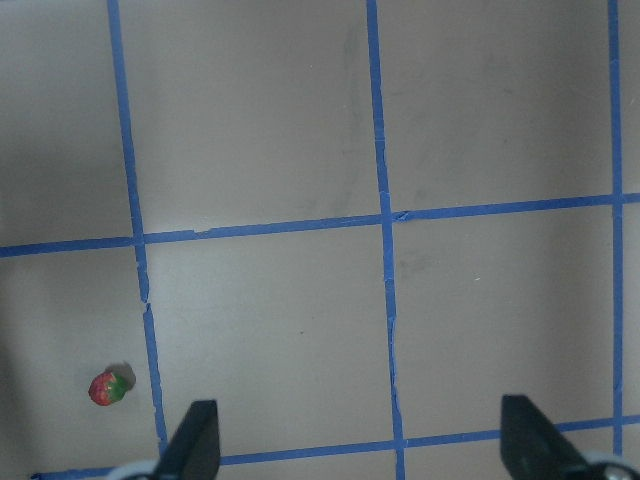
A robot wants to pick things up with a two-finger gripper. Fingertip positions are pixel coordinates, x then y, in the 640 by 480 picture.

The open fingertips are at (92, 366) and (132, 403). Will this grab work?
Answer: Yes

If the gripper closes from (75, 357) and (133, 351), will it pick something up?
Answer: No

